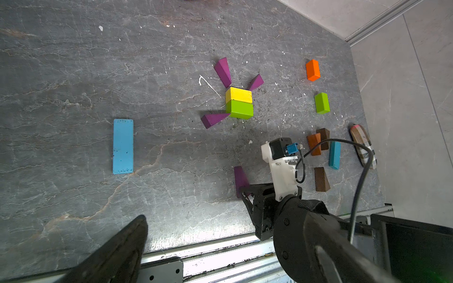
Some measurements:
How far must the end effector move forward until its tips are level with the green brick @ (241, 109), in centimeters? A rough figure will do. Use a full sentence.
In the gripper's forward direction, the gap from the tips to the green brick @ (241, 109) measures 29 centimeters.
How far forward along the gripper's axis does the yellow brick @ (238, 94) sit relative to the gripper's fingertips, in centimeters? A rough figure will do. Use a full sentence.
The forward offset of the yellow brick @ (238, 94) from the gripper's fingertips along the tool axis is 31 centimeters.
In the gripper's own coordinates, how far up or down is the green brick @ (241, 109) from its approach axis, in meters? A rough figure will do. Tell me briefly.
Move the gripper 0.03 meters down.
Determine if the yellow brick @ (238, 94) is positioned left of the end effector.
no
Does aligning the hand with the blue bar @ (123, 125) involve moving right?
no
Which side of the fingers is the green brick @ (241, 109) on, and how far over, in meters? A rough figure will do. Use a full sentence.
The left-right offset of the green brick @ (241, 109) with respect to the end effector is 0.04 meters to the right.
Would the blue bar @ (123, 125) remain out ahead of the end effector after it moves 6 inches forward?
yes
